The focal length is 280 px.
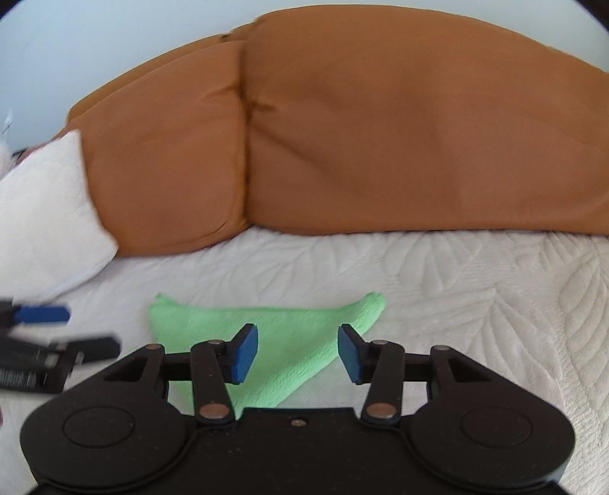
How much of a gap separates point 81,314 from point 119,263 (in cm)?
11.6

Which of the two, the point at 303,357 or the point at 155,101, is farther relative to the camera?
the point at 155,101

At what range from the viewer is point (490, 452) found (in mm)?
37

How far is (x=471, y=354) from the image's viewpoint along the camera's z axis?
17.2 cm

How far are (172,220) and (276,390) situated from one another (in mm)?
289

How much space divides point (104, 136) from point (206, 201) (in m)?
0.34

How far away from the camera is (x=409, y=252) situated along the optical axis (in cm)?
29.6

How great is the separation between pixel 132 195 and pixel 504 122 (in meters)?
0.55

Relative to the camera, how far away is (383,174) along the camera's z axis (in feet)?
1.06

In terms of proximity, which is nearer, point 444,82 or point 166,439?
point 166,439

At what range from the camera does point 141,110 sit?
41.0 centimetres

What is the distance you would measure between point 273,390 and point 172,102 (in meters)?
0.46

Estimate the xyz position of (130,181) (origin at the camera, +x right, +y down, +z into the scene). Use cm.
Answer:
(-27.0, -13.1, 38.3)

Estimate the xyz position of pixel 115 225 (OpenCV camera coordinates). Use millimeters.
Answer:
(-291, -60, 380)

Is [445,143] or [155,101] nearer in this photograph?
[445,143]

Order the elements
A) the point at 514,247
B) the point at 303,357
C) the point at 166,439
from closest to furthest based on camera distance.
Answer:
the point at 166,439 → the point at 303,357 → the point at 514,247

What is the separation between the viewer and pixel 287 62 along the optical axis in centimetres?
34.9

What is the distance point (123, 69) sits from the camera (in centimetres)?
57.5

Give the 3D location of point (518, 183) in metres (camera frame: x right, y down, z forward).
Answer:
(0.283, -0.103, 0.276)

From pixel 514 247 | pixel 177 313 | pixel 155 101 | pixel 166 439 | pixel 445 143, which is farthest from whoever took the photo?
pixel 155 101

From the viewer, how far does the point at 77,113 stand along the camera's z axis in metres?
0.57

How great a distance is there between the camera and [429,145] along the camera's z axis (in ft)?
0.99

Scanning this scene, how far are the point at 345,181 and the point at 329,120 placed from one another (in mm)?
89
